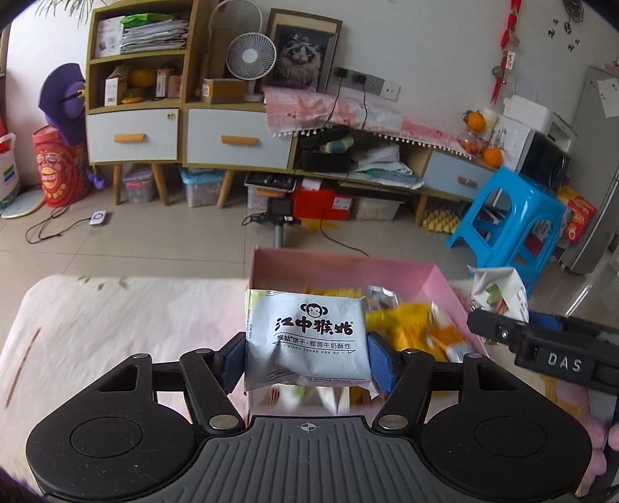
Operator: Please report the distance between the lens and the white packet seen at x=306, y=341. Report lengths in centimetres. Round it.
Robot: 14
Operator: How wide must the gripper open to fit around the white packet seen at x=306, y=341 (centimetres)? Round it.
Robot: 6
